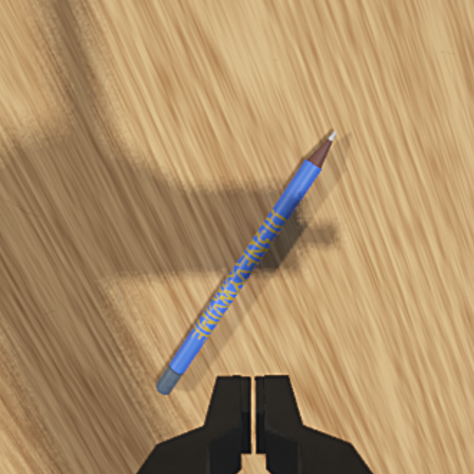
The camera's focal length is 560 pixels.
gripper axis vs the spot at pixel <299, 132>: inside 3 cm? No.
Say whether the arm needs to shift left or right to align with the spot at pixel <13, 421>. Left.
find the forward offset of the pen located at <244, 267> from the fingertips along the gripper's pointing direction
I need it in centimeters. 8.4 cm.
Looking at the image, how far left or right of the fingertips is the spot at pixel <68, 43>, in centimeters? Left 7.2 cm.
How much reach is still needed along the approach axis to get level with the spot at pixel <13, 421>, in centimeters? 8.9 cm.
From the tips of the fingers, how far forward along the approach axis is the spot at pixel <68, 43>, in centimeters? 8.9 cm.
